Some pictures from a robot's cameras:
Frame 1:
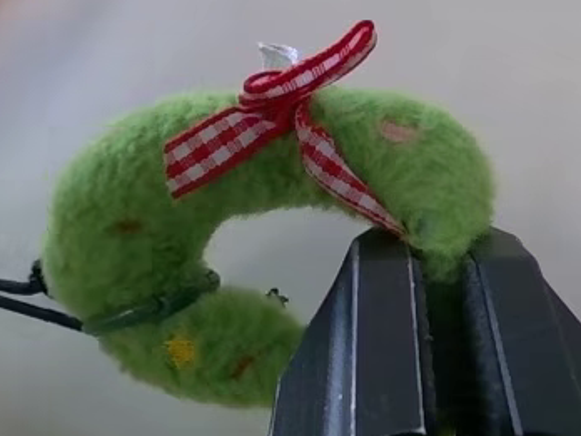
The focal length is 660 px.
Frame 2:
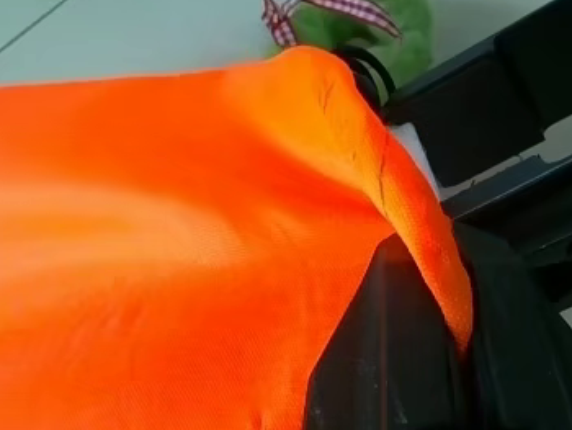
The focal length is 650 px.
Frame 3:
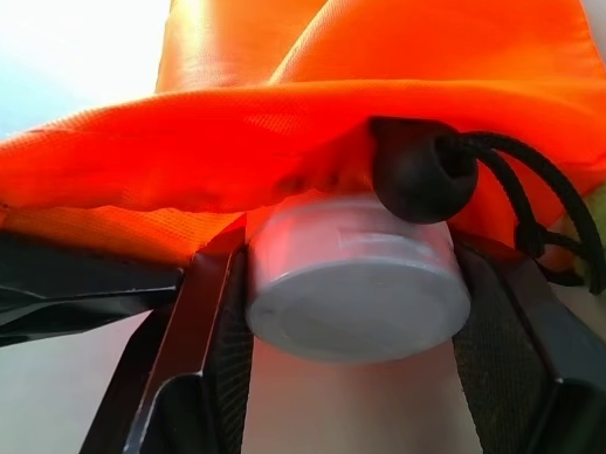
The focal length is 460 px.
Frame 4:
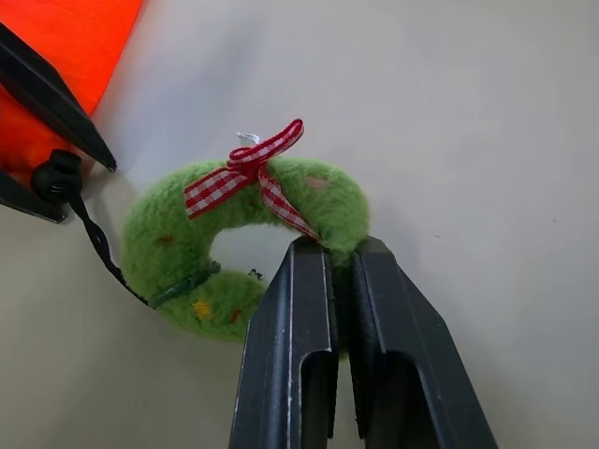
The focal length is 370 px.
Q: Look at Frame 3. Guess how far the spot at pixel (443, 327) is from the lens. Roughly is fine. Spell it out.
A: three inches
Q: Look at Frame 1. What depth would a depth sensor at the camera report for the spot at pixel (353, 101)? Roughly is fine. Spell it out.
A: four inches
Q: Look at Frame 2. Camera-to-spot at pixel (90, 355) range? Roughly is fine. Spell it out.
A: five inches
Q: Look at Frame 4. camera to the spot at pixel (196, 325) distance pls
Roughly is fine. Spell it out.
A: four inches
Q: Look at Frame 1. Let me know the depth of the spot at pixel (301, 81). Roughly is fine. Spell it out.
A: three inches
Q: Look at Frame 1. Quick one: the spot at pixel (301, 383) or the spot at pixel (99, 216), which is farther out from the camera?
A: the spot at pixel (99, 216)
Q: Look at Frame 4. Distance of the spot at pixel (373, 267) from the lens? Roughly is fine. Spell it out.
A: three inches
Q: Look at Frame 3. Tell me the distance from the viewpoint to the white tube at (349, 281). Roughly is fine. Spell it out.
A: three inches
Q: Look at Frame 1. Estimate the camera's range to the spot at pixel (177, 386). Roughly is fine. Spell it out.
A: four inches
